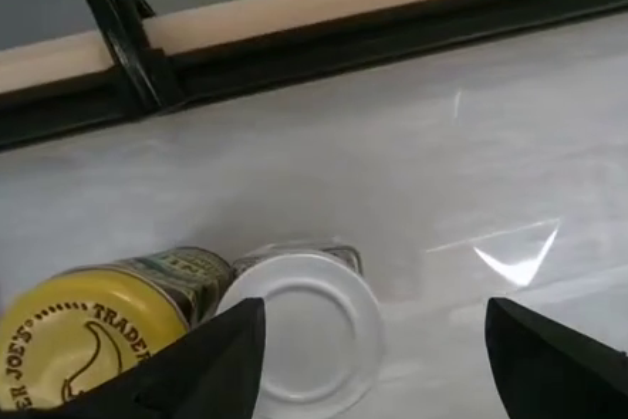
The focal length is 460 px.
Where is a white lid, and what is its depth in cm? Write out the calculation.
Pixel: (324, 320)
Opposite edges: (278, 256), (339, 412)
Apparent span = √((339 − 278)² + (412 − 256)²) = 168 px
Actual span ≈ 4.3 cm
Distance = focal length × actual span ÷ apparent span = 460 × 4.3 ÷ 168 = 11.8 cm
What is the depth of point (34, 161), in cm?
21.6
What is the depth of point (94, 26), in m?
0.203
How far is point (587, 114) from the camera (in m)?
0.227
